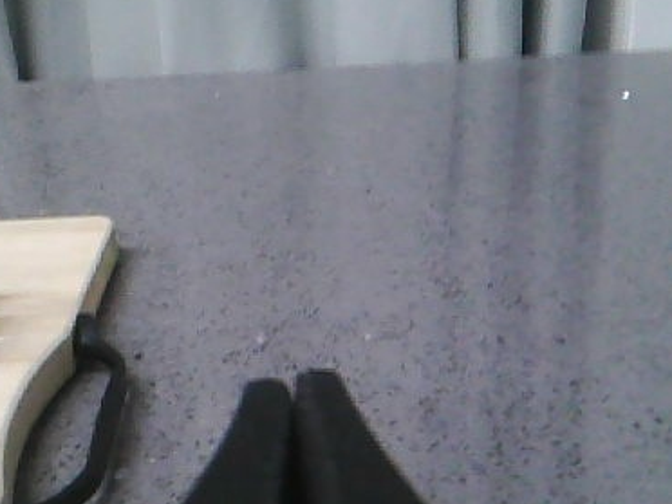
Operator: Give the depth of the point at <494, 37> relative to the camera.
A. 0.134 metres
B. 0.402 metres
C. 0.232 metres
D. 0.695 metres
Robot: D
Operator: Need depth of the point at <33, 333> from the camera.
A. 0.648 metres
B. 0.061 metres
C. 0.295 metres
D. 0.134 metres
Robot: C
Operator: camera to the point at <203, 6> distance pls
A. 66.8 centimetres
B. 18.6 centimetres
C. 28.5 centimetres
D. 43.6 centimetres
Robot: A
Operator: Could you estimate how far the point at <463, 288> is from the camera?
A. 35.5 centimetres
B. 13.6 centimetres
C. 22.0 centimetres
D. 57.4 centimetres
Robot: A
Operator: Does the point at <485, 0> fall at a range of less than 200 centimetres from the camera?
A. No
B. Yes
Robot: B
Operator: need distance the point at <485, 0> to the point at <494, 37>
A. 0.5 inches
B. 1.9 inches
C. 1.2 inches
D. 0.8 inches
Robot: C
